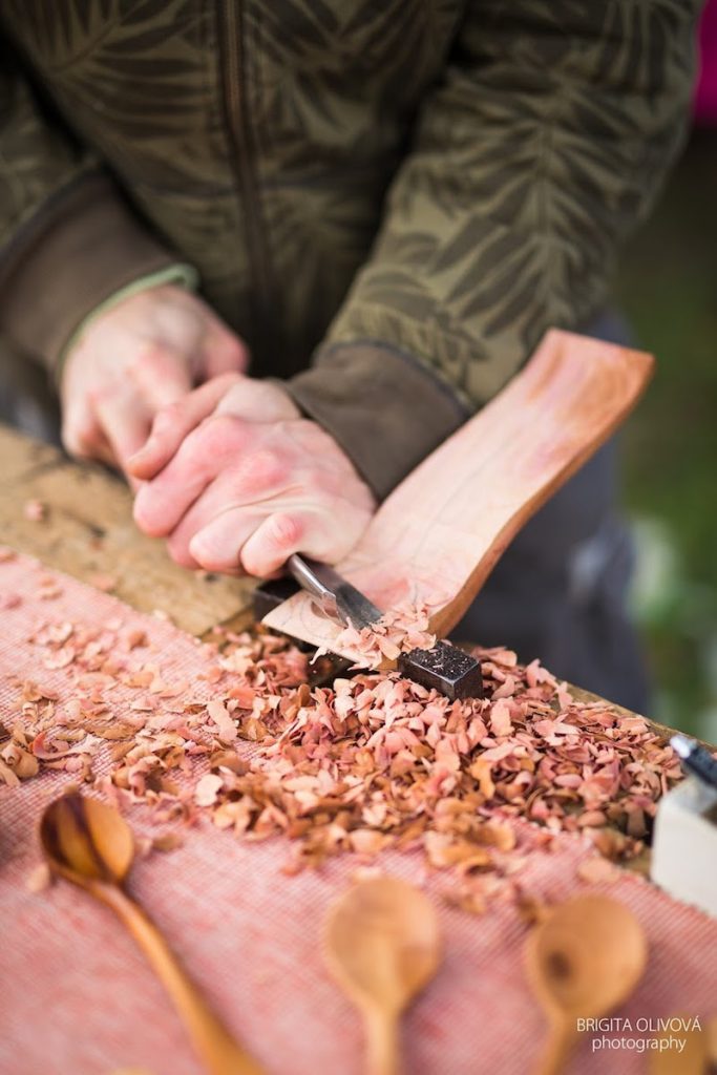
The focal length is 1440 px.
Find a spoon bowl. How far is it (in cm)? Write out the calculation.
Pixel: (86, 841)
Edge pixels: (46, 809), (128, 871)
Apparent size = sqrt((128 - 46)^2 + (871 - 809)^2) = 103 px
Real size: about 4.2 cm
Distance from the camera = focal length * real size / apparent size = 1440 * 4.2 / 103 = 58.7 cm
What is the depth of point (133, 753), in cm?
63.4
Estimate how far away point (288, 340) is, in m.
0.968
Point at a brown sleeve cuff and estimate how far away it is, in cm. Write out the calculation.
Pixel: (378, 408)
Edge pixels: (308, 370), (439, 443)
Apparent size = sqrt((439 - 308)^2 + (443 - 370)^2) = 150 px
Real size: about 8.2 cm
Distance from the camera = focal length * real size / apparent size = 1440 * 8.2 / 150 = 78.7 cm
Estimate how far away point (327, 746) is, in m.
0.634
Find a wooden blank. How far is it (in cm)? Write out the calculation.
Pixel: (483, 484)
Edge pixels: (312, 641), (625, 349)
Apparent size = sqrt((625 - 312)^2 + (641 - 349)^2) = 428 px
Real size: about 22.4 cm
Distance from the camera = focal length * real size / apparent size = 1440 * 22.4 / 428 = 75.4 cm
